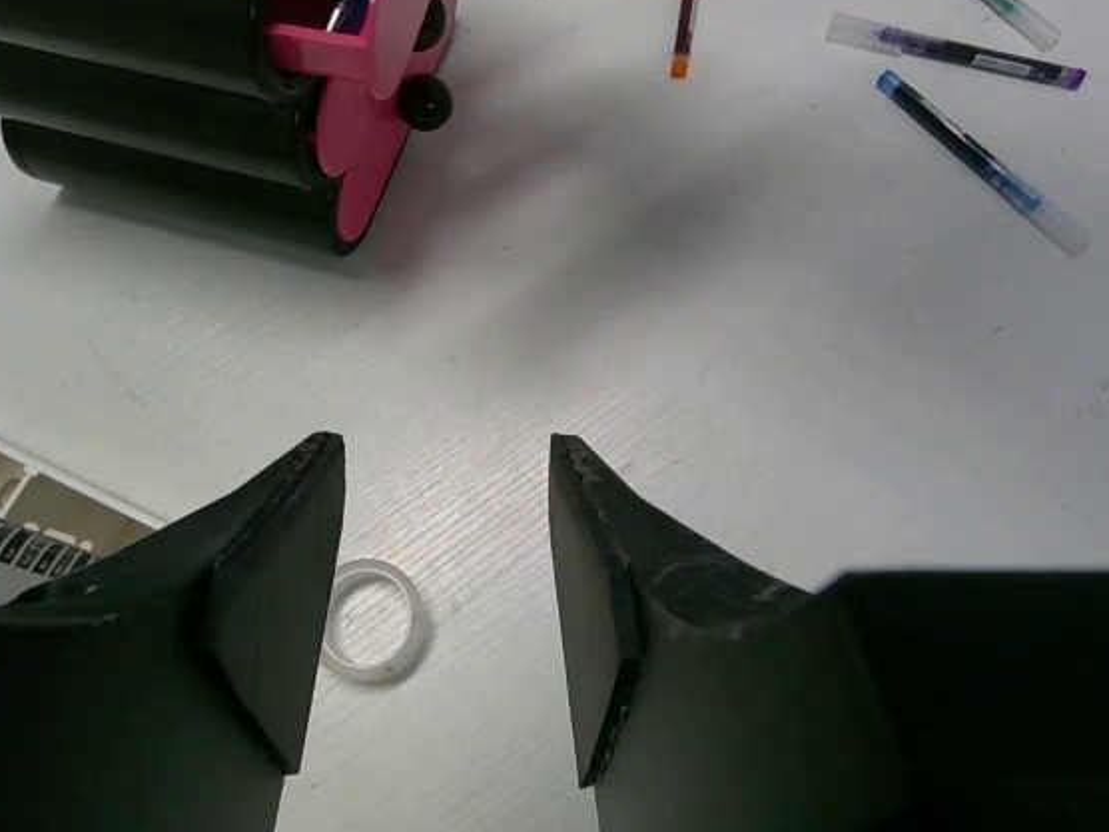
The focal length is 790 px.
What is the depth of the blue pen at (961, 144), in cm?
42.0
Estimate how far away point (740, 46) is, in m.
0.469
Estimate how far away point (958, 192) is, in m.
0.422
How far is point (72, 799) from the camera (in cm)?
5.9
